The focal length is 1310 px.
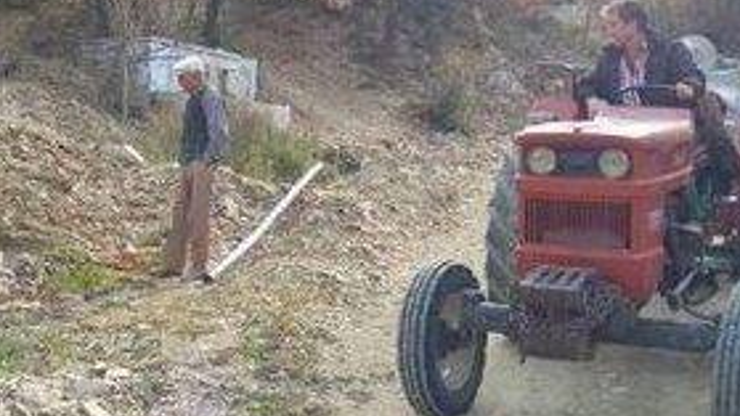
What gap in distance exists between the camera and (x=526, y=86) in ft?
90.0

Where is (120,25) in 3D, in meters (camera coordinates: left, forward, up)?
(3.10, 16.33, 2.27)

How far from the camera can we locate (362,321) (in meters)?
8.17

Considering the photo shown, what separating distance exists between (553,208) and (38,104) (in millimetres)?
9762

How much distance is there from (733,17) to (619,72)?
26.8 m

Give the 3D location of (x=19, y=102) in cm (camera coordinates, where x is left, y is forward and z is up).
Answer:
(385, 1445, 117)

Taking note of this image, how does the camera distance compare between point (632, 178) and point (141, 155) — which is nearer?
point (632, 178)

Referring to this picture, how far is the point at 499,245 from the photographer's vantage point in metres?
7.37

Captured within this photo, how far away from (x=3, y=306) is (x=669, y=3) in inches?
1088

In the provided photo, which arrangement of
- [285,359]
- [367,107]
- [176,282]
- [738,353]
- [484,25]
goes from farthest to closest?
[484,25]
[367,107]
[176,282]
[285,359]
[738,353]

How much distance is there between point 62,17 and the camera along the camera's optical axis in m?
18.9

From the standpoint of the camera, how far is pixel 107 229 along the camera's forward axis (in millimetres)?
10688

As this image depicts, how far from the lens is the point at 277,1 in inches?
1056

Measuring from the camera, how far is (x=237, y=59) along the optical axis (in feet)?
61.3

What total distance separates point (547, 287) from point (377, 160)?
11.0 meters

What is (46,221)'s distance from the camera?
10.3 m

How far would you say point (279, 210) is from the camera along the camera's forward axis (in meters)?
11.2

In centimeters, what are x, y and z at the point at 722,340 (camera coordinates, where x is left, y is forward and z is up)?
(-145, 539, -54)

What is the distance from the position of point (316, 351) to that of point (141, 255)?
3.16 m

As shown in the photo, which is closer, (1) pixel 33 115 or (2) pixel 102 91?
(1) pixel 33 115

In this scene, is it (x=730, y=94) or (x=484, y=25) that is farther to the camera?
(x=484, y=25)

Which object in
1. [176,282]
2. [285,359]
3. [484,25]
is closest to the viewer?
[285,359]

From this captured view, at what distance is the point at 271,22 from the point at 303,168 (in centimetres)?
1256
